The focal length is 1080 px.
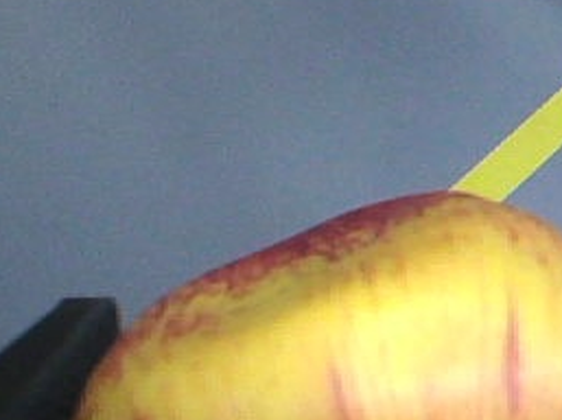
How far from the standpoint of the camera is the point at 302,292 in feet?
0.323

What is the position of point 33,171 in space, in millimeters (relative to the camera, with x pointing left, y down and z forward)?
(296, -49, 1367)

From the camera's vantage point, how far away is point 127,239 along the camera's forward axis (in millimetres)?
1288

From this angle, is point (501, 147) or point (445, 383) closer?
point (445, 383)

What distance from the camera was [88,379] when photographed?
10.8cm

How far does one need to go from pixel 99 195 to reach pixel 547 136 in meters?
0.532

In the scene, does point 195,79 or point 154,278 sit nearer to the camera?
point 154,278

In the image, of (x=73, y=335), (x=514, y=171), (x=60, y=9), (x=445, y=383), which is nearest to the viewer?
(x=445, y=383)

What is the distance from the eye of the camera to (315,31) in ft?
4.453

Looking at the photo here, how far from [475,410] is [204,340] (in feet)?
0.082

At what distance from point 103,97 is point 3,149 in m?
0.136

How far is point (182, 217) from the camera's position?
4.202 feet

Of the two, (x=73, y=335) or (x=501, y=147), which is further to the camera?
(x=501, y=147)

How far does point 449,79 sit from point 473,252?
1200 mm

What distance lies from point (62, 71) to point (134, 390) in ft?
4.503

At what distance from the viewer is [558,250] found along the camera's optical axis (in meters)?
0.102

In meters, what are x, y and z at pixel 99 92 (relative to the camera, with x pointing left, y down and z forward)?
(0.227, -0.149, 1.399)

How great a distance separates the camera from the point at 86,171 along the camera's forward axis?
134.7cm

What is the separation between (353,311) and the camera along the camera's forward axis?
94mm

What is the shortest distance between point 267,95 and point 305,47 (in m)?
0.080

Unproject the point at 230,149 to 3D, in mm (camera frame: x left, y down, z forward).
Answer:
(59, -72, 1308)

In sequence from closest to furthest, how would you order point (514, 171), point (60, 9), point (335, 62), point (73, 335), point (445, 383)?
point (445, 383), point (73, 335), point (514, 171), point (335, 62), point (60, 9)

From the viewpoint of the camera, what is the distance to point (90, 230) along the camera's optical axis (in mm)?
1306
